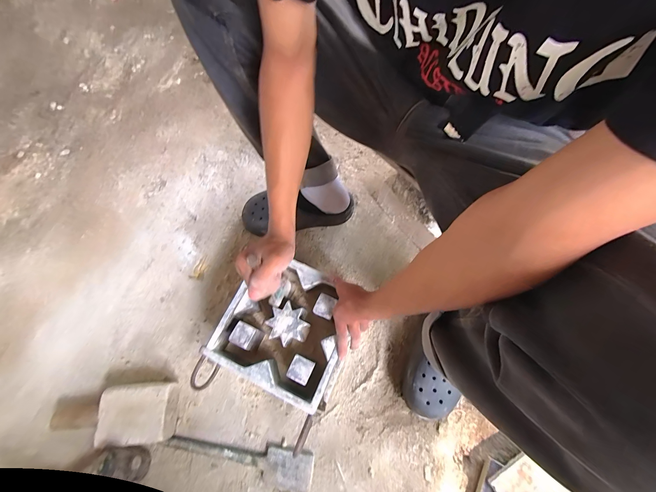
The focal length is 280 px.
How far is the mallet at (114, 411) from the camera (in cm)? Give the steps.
Edge pixels: (51, 420), (178, 414)
Actual size ~ 26.1 cm
Size in pixels = sqrt((178 - 51)**2 + (420 - 414)**2) = 127 px
Distance from the camera = focal length * actual size / size in pixels = 280 * 26.1 / 127 = 57.5 cm
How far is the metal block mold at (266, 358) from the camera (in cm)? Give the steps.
Edge pixels: (297, 261), (293, 456)
Actual size ~ 38.2 cm
Size in pixels = sqrt((297 - 293)**2 + (456 - 261)**2) = 195 px
Distance from the camera = focal length * actual size / size in pixels = 280 * 38.2 / 195 = 54.9 cm
